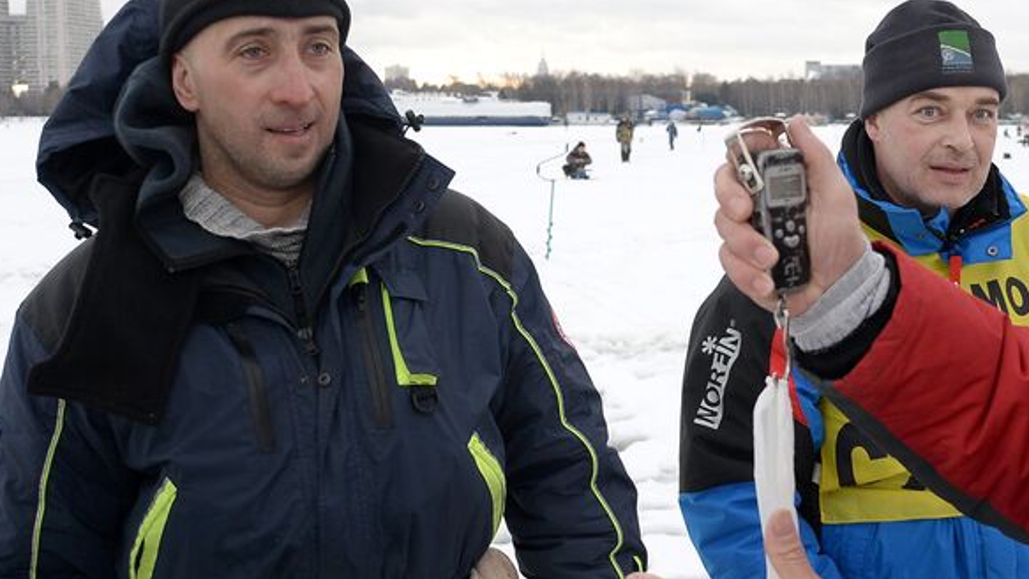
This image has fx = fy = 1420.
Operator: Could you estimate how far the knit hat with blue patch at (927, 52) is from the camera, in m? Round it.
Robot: Around 1.98 metres.
